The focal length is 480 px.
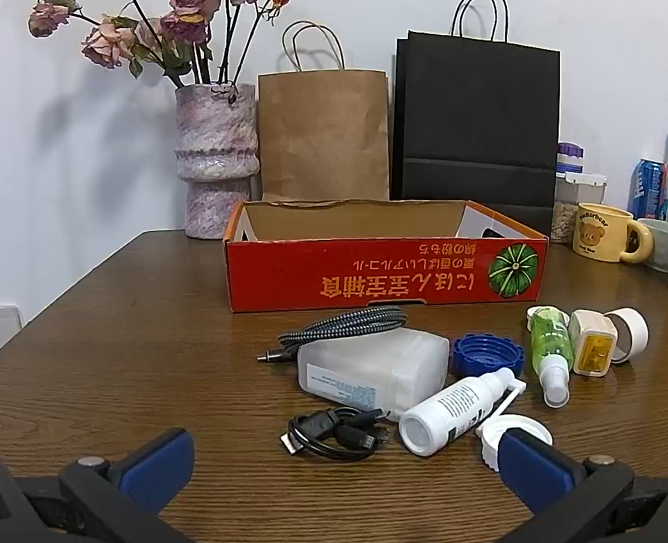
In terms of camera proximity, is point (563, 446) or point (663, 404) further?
point (663, 404)

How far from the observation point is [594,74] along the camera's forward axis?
0.769 meters

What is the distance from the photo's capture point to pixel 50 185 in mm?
812

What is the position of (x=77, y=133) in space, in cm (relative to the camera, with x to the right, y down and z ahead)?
(-48.3, -26.8, 78.5)

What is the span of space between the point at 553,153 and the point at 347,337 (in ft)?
1.890

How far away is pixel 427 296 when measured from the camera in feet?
1.559

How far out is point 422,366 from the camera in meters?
0.290

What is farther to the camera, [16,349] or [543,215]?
[543,215]

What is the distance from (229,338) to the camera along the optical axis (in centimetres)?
40.3

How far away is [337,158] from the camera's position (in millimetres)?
746

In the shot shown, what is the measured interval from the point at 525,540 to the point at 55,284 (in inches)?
39.95

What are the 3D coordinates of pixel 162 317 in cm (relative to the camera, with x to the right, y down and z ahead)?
(-16.9, 4.3, 44.8)

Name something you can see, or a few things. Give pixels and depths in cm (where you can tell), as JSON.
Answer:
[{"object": "green spray bottle", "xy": [551, 352], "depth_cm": 32.6}, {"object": "black cable", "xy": [336, 435]}, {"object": "white spray bottle", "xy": [456, 409], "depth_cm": 25.9}, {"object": "red cardboard box", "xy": [385, 275], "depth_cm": 46.0}, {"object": "translucent container", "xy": [372, 368], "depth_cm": 28.6}, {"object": "braided cable", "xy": [350, 326]}]

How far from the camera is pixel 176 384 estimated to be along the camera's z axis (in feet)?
1.082

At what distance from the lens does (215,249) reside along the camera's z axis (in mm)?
680

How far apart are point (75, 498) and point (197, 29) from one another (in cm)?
63.5

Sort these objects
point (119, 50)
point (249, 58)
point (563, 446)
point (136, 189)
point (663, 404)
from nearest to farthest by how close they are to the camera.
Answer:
point (563, 446)
point (663, 404)
point (119, 50)
point (249, 58)
point (136, 189)

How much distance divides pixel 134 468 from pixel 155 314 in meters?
0.377
